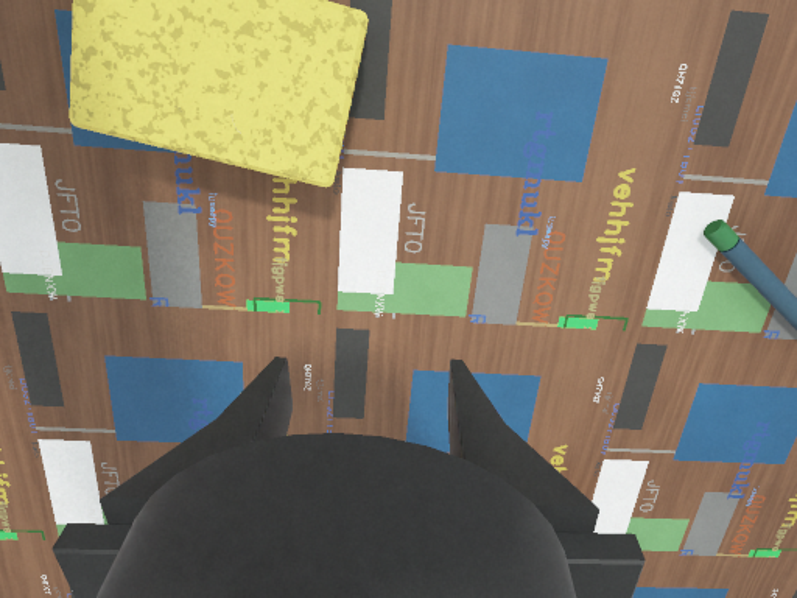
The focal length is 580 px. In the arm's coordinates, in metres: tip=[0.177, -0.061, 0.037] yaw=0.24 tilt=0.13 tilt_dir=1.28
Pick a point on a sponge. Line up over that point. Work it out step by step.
Sponge: pixel (221, 78)
Going straight down, the gripper lands at: (369, 235)
Error right in the picture ≈ -0.049 m
Error up in the picture ≈ 0.069 m
Picture right, in the arm's axes = (cos(yaw), sin(yaw)) = (cos(0.24), sin(0.24)) = (0.971, 0.238)
Picture up, in the arm's axes = (-sin(yaw), cos(yaw)) = (-0.238, 0.971)
Move = error right × picture right + error up × picture up = -0.049 × (0.971, 0.238) + 0.069 × (-0.238, 0.971) = (-0.064, 0.055) m
Target = tip + move = (0.177, -0.061) + (-0.064, 0.055) = (0.113, -0.006) m
Distance to move = √((-0.064)² + 0.055²) = 0.084 m
Lined up before moving (within 0.02 m)? 0.084 ≥ 0.02, so no
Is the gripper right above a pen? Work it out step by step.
Pen: pixel (752, 268)
Going straight down, the gripper lands at: (369, 235)
Error right in the picture ≈ 0.176 m
Error up in the picture ≈ -0.014 m
Picture right, in the arm's axes = (cos(yaw), sin(yaw)) = (cos(0.24), sin(0.24)) = (0.971, 0.238)
Picture up, in the arm's axes = (-sin(yaw), cos(yaw)) = (-0.238, 0.971)
Move = error right × picture right + error up × picture up = 0.176 × (0.971, 0.238) + (-0.014) × (-0.238, 0.971) = (0.174, 0.028) m
Target = tip + move = (0.177, -0.061) + (0.174, 0.028) = (0.351, -0.033) m
Distance to move = √(0.174² + 0.028²) = 0.176 m
Lined up (within 0.02 m)? 0.176 ≥ 0.02, so no
